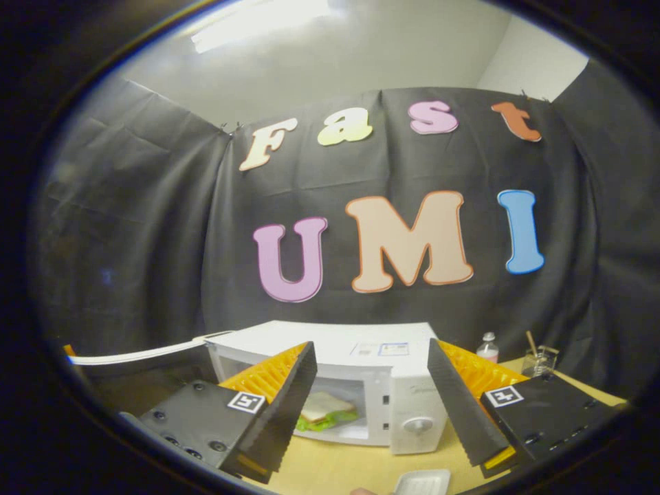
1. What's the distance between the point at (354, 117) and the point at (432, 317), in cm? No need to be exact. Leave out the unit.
92
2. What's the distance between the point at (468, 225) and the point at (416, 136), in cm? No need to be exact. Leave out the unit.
43
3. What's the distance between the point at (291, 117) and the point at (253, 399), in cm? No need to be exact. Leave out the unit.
119
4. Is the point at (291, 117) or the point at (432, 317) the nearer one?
point at (432, 317)
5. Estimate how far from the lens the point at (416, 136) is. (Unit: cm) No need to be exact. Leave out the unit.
68
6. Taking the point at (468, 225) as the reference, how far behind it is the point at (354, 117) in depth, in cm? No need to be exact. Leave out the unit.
22
